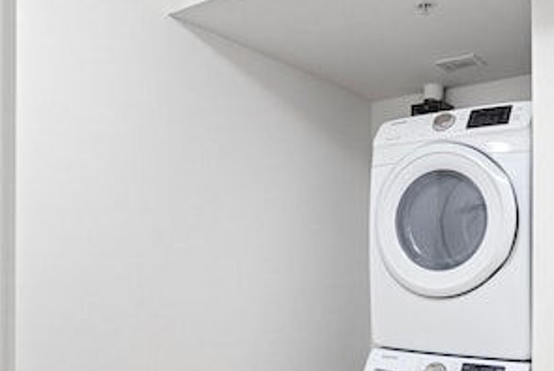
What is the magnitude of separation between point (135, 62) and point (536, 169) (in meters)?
1.47

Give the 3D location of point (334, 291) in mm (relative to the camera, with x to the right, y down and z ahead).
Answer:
(316, 581, 3089)

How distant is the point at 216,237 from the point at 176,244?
210 mm

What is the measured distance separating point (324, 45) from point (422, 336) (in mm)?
1340

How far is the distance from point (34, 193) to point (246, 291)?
3.25ft

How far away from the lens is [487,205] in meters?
1.98

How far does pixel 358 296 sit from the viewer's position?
3277mm

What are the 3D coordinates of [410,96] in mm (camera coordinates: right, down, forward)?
(803, -520, 3422)

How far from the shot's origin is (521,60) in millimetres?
2722

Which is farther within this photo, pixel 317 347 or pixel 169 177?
pixel 317 347

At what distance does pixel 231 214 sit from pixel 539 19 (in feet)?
4.69

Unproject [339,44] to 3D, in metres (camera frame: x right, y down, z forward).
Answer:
(0.29, -0.61, 2.61)

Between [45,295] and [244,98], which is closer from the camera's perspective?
[45,295]

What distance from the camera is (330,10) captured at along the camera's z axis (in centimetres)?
226

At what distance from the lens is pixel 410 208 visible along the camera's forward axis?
2.25 meters

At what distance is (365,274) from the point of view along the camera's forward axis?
3.37m

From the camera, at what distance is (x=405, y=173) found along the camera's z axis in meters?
2.23

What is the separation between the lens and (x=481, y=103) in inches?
122

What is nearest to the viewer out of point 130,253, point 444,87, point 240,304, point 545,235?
point 545,235

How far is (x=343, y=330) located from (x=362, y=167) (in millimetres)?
971

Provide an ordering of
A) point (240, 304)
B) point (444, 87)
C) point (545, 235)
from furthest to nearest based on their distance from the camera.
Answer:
point (444, 87)
point (240, 304)
point (545, 235)

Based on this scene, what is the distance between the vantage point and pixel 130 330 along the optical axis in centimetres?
211

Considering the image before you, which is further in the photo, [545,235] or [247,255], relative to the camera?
[247,255]
